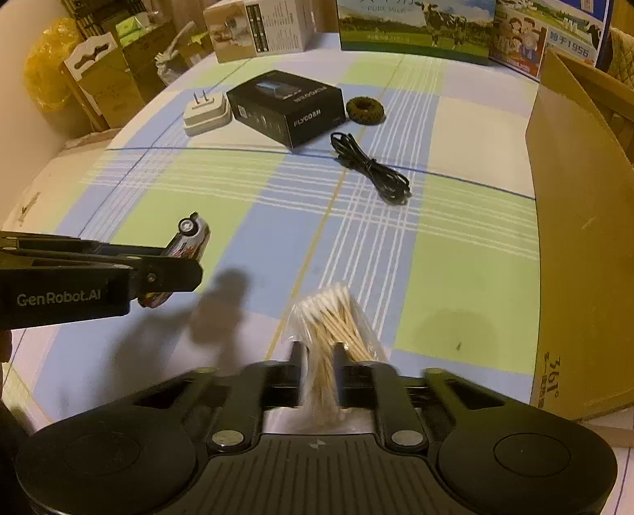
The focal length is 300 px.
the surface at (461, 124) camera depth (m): 0.314
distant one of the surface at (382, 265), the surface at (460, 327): surface at (382, 265)
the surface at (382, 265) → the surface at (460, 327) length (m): 0.072
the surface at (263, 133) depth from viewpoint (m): 0.334
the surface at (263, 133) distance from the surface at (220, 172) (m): 0.073
